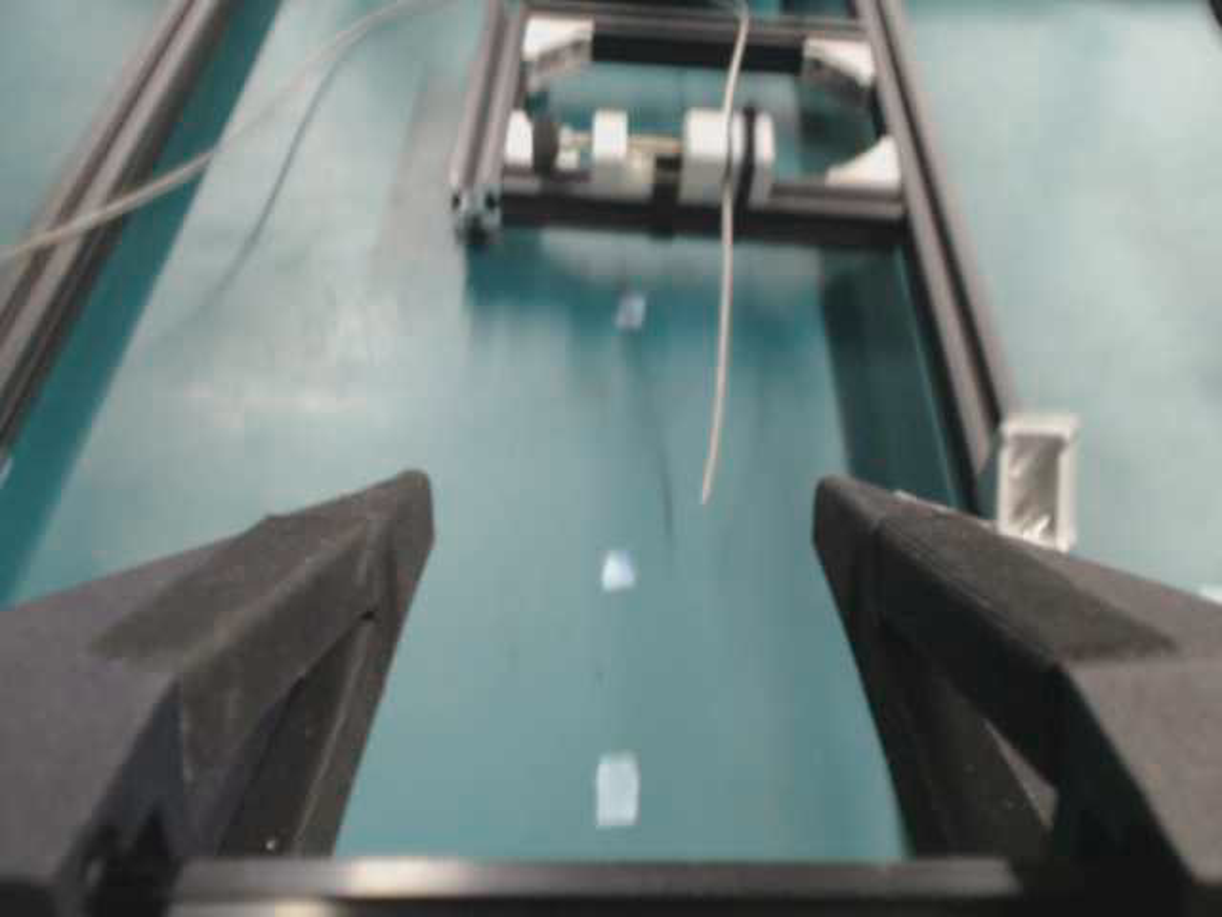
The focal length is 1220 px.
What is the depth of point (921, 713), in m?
0.133
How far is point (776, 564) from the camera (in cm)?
36.7
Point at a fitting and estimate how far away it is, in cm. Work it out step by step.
Location: (1039, 480)
Edge pixels: (998, 481), (1076, 482)
Apparent span = √((1076 - 998)² + (482 - 481)²) = 78 px
Physical span ≈ 2.1 cm
Distance from the camera = focal length · physical span / apparent span = 1220 · 2.1 / 78 = 32.8 cm
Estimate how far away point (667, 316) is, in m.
0.446
